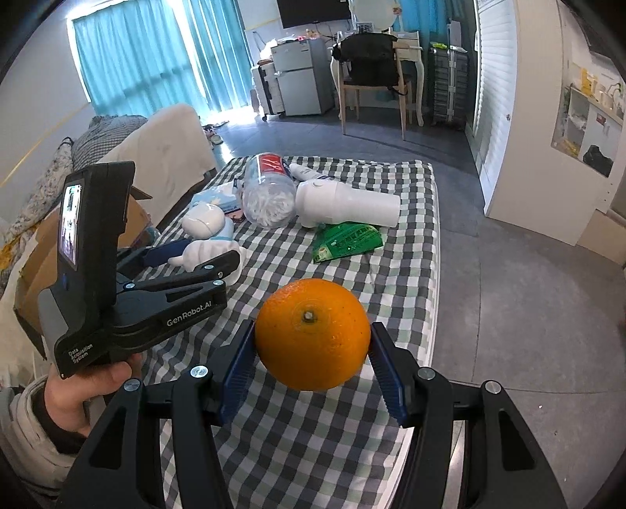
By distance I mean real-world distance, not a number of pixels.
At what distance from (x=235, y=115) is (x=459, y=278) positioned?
3.230m

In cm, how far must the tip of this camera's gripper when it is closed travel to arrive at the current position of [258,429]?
9.2

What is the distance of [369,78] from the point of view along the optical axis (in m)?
1.167

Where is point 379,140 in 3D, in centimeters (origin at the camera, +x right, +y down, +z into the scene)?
(46.6, -85.5, 149.7)

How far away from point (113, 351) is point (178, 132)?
1.468m

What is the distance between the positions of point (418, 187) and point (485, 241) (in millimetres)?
823

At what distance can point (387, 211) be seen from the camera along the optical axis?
0.214m

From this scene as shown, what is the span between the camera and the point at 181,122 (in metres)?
1.099

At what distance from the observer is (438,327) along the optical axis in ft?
2.195

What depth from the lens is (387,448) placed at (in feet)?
0.383

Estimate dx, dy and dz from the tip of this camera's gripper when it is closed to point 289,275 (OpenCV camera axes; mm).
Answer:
(-23, -24, 98)

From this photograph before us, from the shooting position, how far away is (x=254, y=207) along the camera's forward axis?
0.863ft

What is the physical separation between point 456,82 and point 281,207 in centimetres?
198.3

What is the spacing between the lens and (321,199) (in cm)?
21.6

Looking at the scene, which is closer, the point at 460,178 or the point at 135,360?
the point at 135,360

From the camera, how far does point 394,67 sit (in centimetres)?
105.2

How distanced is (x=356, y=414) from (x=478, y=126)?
1727 millimetres

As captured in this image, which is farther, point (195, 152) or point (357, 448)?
point (195, 152)

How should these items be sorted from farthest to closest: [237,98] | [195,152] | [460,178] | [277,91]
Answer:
[237,98], [277,91], [195,152], [460,178]

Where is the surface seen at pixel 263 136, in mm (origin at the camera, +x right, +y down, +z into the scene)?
(-441, -1143, 1939)

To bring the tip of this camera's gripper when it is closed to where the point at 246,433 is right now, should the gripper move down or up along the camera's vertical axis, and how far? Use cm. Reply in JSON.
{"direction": "down", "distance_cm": 8.7}

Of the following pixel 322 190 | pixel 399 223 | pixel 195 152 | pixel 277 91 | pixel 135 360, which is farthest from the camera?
pixel 277 91

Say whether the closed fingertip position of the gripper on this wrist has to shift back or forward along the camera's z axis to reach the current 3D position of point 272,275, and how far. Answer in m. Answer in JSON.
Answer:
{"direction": "forward", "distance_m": 0.102}

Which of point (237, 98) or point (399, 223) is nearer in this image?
point (399, 223)

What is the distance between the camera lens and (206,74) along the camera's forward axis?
92.18 inches

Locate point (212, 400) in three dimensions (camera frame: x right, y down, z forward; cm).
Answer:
(-3.3, 4.5, 6.5)

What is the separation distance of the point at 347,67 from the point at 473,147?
100.9 centimetres
